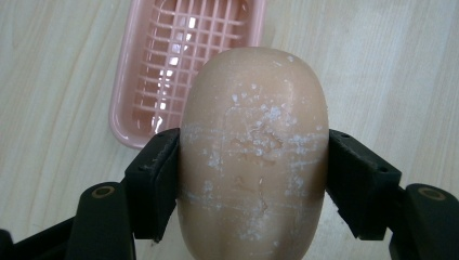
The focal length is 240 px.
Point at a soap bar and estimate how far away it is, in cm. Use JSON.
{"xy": [253, 132], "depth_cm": 7.4}
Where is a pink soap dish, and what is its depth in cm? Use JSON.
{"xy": [179, 30], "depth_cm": 16.9}
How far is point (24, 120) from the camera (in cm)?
18.1
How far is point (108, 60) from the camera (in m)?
0.181
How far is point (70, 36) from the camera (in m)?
0.183
